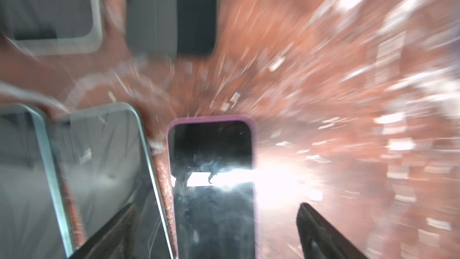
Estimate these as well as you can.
Operator: Would moving the gripper 0.2 meters in its pointing direction leave it still before the phone seen at (210, 144)?
Robot: No
Operator: Determine whether the gripper is lined up with the phone seen at (210, 144) to a tolerance of 0.02 meters.
Robot: Yes
